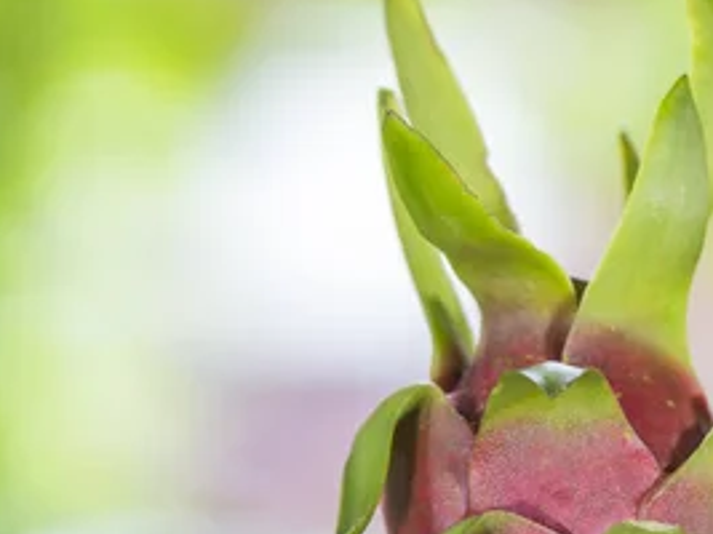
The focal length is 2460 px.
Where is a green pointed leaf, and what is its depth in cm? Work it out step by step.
Pixel: (431, 281)
Opposite edges: (380, 92), (455, 383)
Apparent span = sqrt((455 - 380)^2 + (383 - 92)^2) = 301 px
Real span: about 5.9 cm
Distance from the camera = focal length * real span / apparent span = 2460 * 5.9 / 301 = 48.2 cm
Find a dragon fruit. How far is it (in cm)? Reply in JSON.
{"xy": [572, 489], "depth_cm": 44.1}
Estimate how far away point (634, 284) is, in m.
0.459
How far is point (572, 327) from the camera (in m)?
0.462
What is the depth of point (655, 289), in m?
0.461
